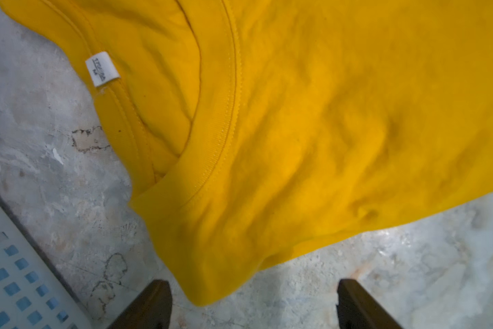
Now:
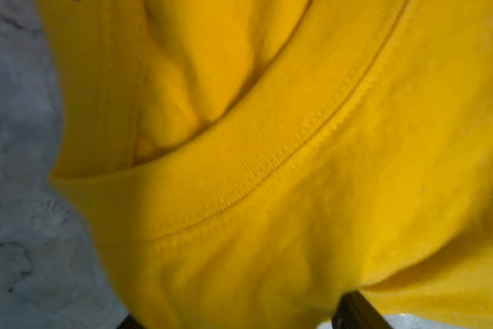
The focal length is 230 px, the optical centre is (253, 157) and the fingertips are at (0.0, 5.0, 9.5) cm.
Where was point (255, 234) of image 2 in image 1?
[219, 197]
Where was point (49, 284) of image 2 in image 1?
[136, 274]
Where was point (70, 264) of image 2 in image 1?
[143, 258]
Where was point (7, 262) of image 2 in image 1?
[115, 266]
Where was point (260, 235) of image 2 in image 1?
[222, 201]
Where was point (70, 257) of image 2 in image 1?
[142, 254]
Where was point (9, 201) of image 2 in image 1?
[110, 230]
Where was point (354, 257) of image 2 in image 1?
[275, 195]
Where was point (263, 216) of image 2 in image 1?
[221, 188]
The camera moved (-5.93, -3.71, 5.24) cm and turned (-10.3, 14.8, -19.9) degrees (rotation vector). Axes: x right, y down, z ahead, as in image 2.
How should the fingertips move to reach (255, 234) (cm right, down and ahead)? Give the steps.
In image 1: (219, 197)
Lens distortion: small
Without the rotation = (219, 197) rotated by (10.3, -14.8, 19.9) degrees = (151, 132)
Shift in x = 151 − 255 = -104 px
Pixels from centre = 151 − 253 = -102 px
Depth = (focal length × move right − pixels from centre × move ahead) ÷ shift = (230 × (-5.93) − (-102) × 5.24) ÷ (-104) = (-1363.9 − (-534.48)) ÷ (-104) = -829.42 ÷ (-104) = 8.0 cm
Right of the camera ≈ 0.0 cm
Down from the camera ≈ 2.5 cm
Offset = (right, down, depth) − fingertips = (0.0, 2.5, 8.0) − (0.0, 5.0, 9.5) = (0.0, -2.5, -1.5) cm
Between the fingers? no
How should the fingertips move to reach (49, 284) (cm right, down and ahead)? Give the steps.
In image 1: (136, 274)
Lens distortion: small
Without the rotation = (136, 274) rotated by (10.3, -14.8, 19.9) degrees = (26, 182)
Shift in y = 182 − 284 = -102 px
Pixels from centre = 182 − 157 = 25 px
Depth = (focal length × move down − pixels from centre × move ahead) ÷ shift = (230 × (-3.71) − 25 × 5.24) ÷ (-102) = (-853.3 − 131) ÷ (-102) = -984.3 ÷ (-102) = 9.7 cm
Right of the camera ≈ -8.6 cm
Down from the camera ≈ 5.0 cm
Offset = (right, down, depth) − fingertips = (-8.6, 5.0, 9.7) − (0.0, 5.0, 9.5) = (-8.6, 0.0, 0.2) cm
Between the fingers? no
